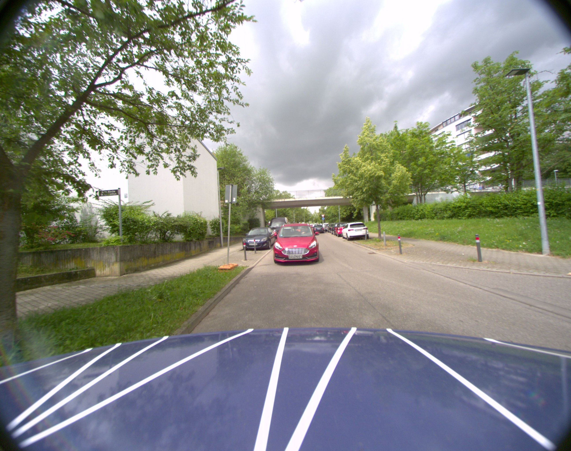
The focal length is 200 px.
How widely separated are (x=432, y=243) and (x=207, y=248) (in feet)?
45.5

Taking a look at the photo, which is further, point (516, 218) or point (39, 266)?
point (516, 218)

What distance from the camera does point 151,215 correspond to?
29.6ft

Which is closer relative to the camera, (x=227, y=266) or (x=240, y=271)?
(x=240, y=271)

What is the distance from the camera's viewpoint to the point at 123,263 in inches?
266

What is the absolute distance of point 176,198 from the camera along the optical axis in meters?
12.3

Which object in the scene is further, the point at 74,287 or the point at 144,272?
the point at 144,272

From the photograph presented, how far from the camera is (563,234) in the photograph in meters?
7.35

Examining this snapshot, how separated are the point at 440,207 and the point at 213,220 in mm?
18983

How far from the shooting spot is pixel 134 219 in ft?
26.2

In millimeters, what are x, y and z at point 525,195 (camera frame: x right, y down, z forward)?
(12045, -1620, 10113)

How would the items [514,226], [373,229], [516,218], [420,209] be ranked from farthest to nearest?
[373,229] > [420,209] > [516,218] > [514,226]

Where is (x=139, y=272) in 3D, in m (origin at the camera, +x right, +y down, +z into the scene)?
(-5.43, 1.65, 7.42)

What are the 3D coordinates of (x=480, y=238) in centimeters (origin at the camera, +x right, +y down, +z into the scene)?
(928, 51, 959)

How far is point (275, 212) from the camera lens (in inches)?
2236

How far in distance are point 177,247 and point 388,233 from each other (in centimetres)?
1684

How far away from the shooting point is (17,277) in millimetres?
5820

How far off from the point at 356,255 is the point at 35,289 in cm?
1155

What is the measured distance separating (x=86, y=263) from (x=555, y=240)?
15883 millimetres

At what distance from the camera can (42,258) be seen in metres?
6.57

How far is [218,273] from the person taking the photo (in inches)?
253

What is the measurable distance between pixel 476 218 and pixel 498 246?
6.44m

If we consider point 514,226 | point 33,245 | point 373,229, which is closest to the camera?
point 33,245
